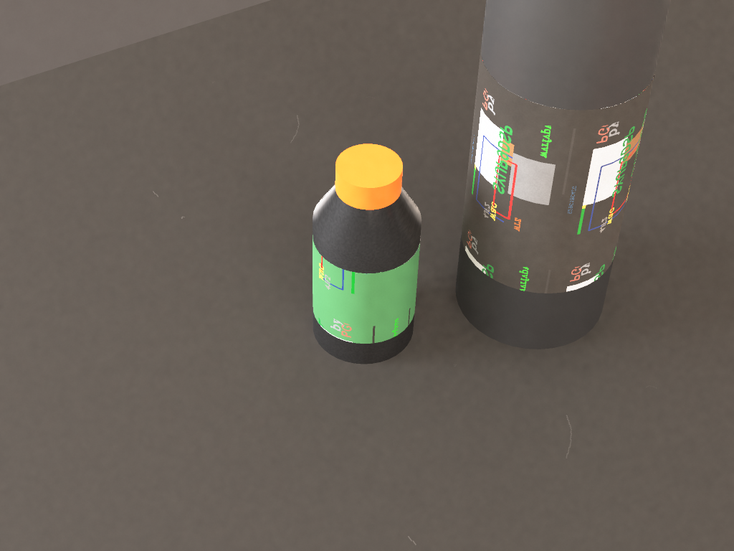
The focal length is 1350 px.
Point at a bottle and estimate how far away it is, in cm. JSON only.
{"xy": [365, 258], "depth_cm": 60.8}
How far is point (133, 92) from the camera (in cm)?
80.4
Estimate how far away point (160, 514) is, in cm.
59.5
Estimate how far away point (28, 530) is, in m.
0.587
